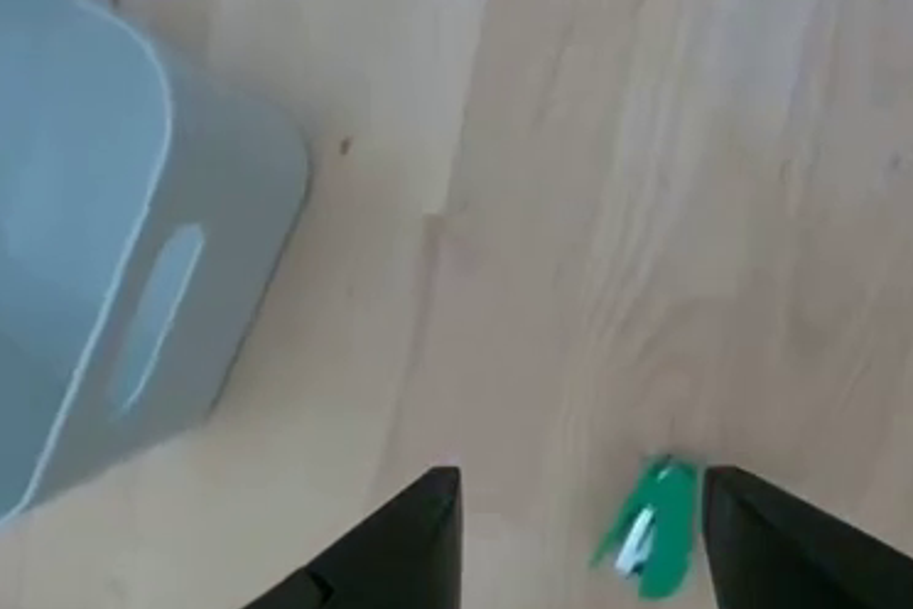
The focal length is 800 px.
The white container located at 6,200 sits 26.7 centimeters from the gripper's fingertips.
